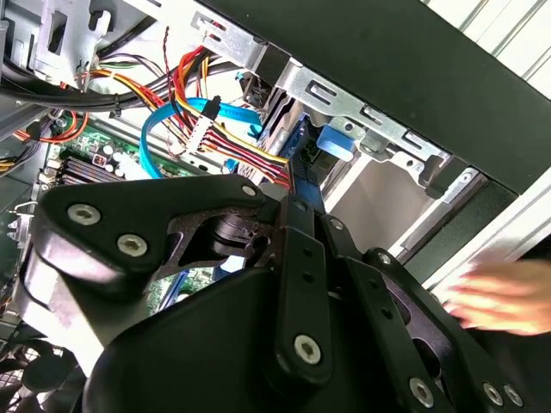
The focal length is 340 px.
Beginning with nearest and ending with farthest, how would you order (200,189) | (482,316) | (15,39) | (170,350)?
(170,350) < (200,189) < (15,39) < (482,316)

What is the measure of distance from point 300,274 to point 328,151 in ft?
0.274

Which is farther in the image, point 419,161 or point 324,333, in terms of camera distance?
point 419,161

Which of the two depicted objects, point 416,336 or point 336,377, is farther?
point 416,336

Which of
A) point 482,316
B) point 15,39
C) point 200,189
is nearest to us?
point 200,189

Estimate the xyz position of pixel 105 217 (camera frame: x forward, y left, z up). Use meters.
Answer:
(0.074, 0.037, -0.003)

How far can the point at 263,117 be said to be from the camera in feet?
0.785

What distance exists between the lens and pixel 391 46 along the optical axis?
12.0 cm

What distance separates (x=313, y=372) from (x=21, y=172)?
0.371 m

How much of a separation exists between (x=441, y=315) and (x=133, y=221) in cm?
9.2

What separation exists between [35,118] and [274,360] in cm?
26.9

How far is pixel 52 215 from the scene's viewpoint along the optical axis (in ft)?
0.221

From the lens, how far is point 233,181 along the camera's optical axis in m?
0.114

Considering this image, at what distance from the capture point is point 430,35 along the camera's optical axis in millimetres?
119

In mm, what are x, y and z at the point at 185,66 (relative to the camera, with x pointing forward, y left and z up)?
(157, 41, 64)

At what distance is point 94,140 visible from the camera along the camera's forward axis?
0.302 metres

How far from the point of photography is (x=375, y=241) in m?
0.232

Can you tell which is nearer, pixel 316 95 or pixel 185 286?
pixel 316 95

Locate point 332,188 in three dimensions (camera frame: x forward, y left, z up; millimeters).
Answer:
(177, -30, 9)

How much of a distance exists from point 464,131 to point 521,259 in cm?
38.8

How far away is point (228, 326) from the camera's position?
0.230 ft

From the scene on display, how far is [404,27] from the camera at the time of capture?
117 mm

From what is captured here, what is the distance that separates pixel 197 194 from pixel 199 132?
54 millimetres
